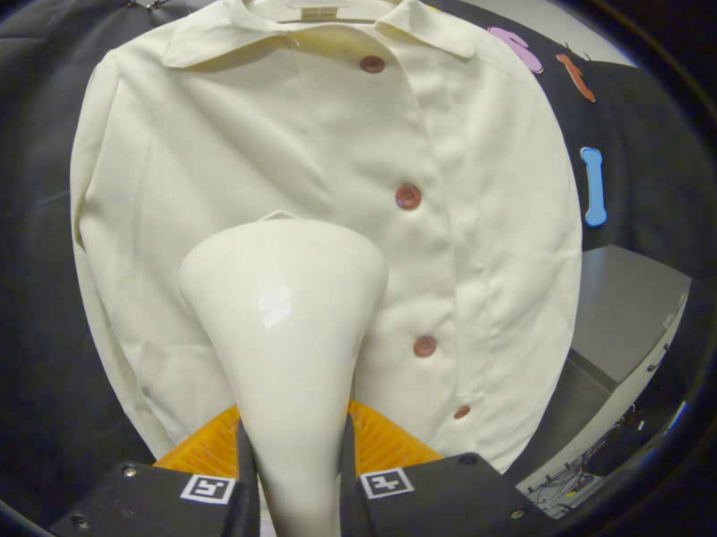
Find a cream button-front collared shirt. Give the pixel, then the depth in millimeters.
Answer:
(222, 170), 127 millimeters

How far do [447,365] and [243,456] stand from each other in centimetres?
14.0

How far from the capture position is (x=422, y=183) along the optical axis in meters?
0.150

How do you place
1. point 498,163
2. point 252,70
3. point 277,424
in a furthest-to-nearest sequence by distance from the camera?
point 498,163, point 252,70, point 277,424

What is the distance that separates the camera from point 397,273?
0.524 ft

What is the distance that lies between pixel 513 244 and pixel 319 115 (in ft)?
0.500

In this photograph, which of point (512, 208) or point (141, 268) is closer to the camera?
point (141, 268)

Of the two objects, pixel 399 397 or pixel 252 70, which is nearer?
pixel 252 70

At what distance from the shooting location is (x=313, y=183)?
0.137 metres

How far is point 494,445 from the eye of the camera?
212 millimetres

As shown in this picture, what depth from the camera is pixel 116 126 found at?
0.334ft

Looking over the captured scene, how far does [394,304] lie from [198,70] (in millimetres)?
194

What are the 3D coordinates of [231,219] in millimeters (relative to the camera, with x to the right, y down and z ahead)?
(-62, -29, 132)

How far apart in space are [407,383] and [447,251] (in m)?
0.095

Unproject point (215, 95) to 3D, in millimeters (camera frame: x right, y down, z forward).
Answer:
(-70, -109, 114)

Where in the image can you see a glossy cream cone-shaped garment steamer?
(285, 322)

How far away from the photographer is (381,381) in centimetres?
16.3

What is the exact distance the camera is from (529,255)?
7.15 inches

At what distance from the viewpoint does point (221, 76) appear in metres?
0.112
